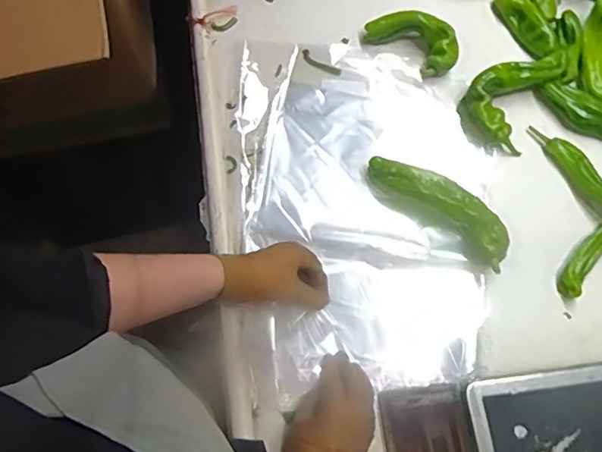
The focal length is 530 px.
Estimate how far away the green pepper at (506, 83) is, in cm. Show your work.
Edge pixels: (563, 49), (509, 152)
Real span ≈ 15.3 cm
Span in the image = sqrt((563 - 509)^2 + (152 - 49)^2) = 116 px
Distance from the camera = focal length * real span / span in the image = 530 * 15.3 / 116 = 69.9 cm
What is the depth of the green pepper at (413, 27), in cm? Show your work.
Edge pixels: (370, 20), (452, 68)
Real span ≈ 12.9 cm
Span in the image = sqrt((452 - 370)^2 + (68 - 20)^2) = 95 px
Distance from the camera = focal length * real span / span in the image = 530 * 12.9 / 95 = 72.0 cm
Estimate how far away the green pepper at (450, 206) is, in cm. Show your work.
Edge pixels: (373, 156), (506, 253)
Real span ≈ 20.2 cm
Span in the image = sqrt((506 - 373)^2 + (253 - 156)^2) = 165 px
Distance from the camera = focal length * real span / span in the image = 530 * 20.2 / 165 = 64.9 cm
